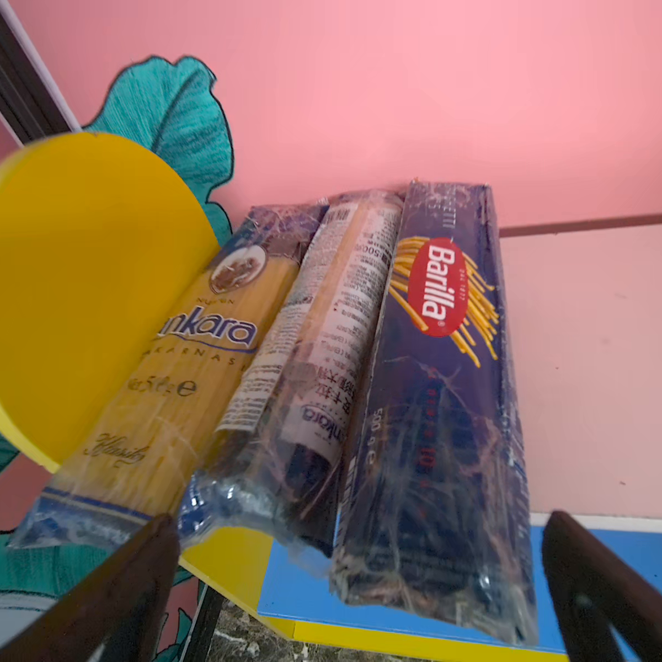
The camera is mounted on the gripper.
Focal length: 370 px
1. Find the left/right offset of the Barilla packet @ 440,401 relative to the tips of the gripper. I need it in centimeters.
right: 3.4
2. Please report the left/right offset of the Ankara packet @ 181,368 from the gripper. I need it in centimeters.
left: 9.7
3. How far is the Barilla packet @ 440,401 in front of your fingers, counting only the direction they point? I need it in centimeters. Leave out the unit.
6.0
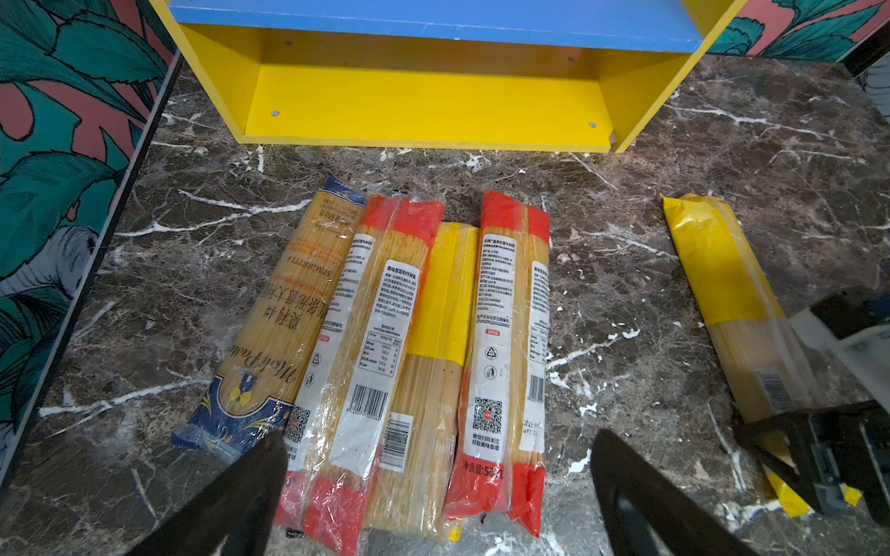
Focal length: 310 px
4. Find the left/right offset of the blue-ended packet relative to the tips of the gripper. I need it in centimeters.
left: 13.6
5. How far is the blue-ended packet in front of your fingers, counting only the direction they point? I need it in centimeters. Leave out the unit.
17.1
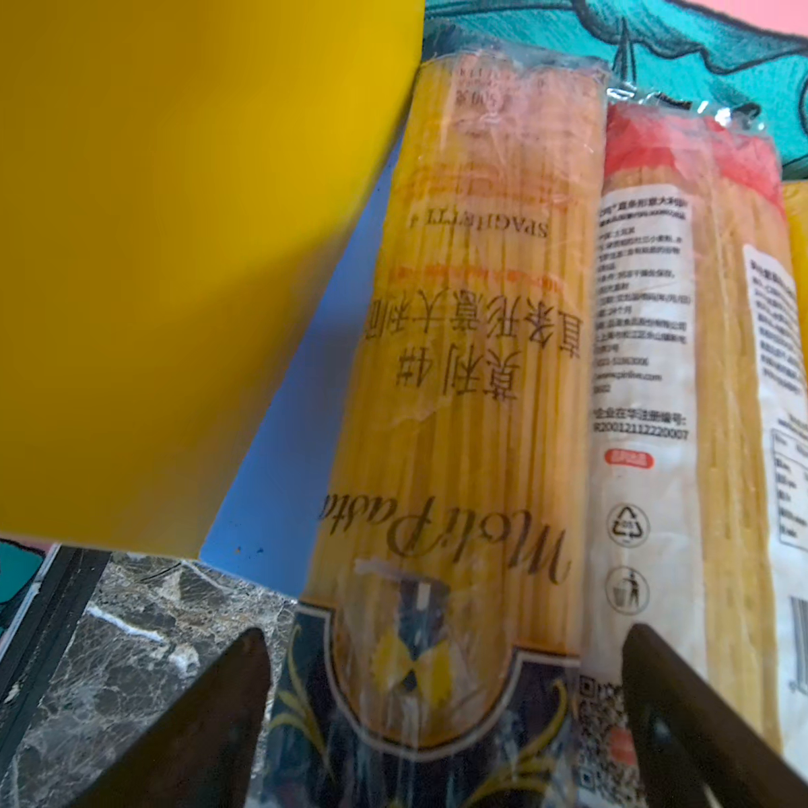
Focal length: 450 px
6. Find the left/right offset of the red-ended packet @ 706,350 relative to the tips of the gripper. I need it in centimeters.
right: 7.8
7. How far is the red-ended packet @ 706,350 in front of your fingers, counting only the direction they point? I need it in centimeters. Leave out the unit.
6.3
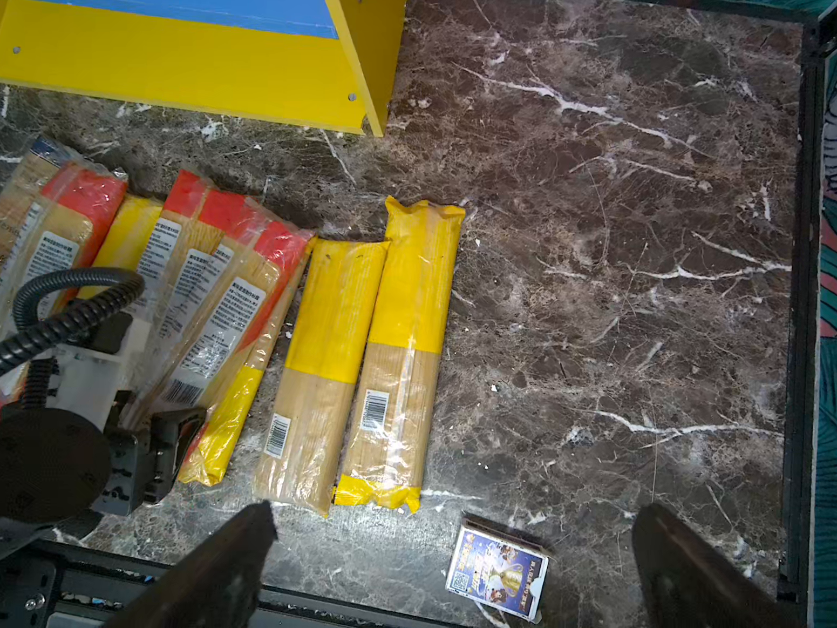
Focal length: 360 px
8. Find the left/right offset of the small purple-blue card box @ 498,571 relative to the tips of the gripper. I need it in centimeters.
right: 4.7
9. How far is the small purple-blue card box @ 498,571 in front of your fingers, counting only the direction they point? I need it in centimeters. Leave out the unit.
15.7
